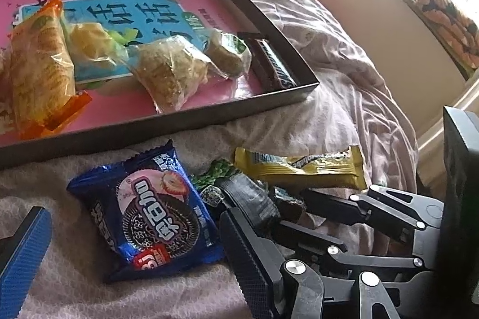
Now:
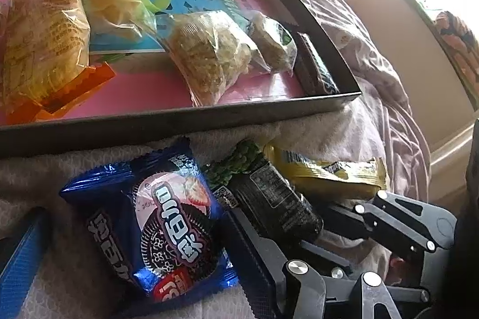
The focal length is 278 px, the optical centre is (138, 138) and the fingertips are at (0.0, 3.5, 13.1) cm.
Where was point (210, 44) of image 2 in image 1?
[168, 65]
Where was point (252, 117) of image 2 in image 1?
[212, 118]
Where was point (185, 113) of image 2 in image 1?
[152, 120]
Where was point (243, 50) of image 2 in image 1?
[197, 64]
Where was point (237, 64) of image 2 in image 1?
[193, 77]
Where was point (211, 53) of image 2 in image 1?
[169, 72]
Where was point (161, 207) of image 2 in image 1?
[139, 197]
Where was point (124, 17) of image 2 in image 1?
[100, 52]
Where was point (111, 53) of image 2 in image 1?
[93, 81]
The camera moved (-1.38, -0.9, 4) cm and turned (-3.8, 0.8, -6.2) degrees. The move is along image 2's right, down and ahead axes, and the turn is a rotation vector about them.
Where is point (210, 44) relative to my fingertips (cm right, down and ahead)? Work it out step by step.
In image 1: (168, 65)
Lens distortion: too large to triangulate
Estimated depth ~ 13.3 cm
Right of the camera ~ 3.7 cm
Down from the camera ~ -4.8 cm
Offset = (right, down, depth) - fingertips = (3.7, -4.8, 13.3) - (0.0, 3.5, 13.1) = (3.7, -8.3, 0.2) cm
Between the fingers? no
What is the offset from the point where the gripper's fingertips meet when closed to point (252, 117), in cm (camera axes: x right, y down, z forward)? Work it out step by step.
In image 1: (212, 118)
Lens distortion: too large to triangulate
Estimated depth ~ 14.1 cm
Right of the camera ~ 6.2 cm
Down from the camera ~ -1.1 cm
Offset = (right, down, depth) - fingertips = (6.2, -1.1, 14.1) - (0.0, 3.5, 13.1) = (6.2, -4.6, 1.0) cm
Between the fingers? no
